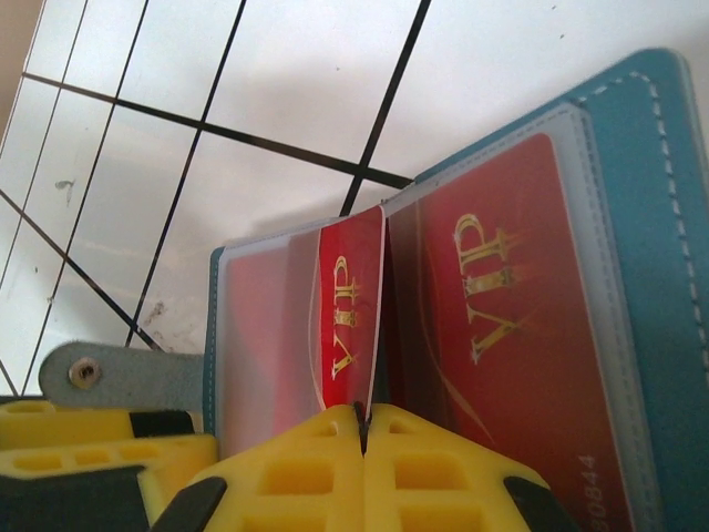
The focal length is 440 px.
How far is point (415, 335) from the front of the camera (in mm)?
115

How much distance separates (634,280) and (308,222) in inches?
3.89

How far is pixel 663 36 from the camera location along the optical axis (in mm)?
95

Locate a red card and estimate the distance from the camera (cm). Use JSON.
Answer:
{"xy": [352, 315], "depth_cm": 10.4}

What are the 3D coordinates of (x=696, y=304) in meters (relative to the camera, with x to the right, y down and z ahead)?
(0.058, 0.006, 0.074)

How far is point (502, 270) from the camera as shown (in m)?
0.097

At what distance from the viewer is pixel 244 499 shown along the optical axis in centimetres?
5.9

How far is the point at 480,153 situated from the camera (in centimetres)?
10.7

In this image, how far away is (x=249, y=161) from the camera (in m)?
0.174

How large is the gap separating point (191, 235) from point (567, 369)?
15.9cm

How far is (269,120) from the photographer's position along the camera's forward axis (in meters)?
0.171

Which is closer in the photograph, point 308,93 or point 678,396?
point 678,396

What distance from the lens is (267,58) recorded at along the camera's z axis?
0.178 m

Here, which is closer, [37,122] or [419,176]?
[419,176]

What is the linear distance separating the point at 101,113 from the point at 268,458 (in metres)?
0.275

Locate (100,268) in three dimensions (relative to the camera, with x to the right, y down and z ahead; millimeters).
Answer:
(-139, -1, 238)

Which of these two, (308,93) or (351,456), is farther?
(308,93)
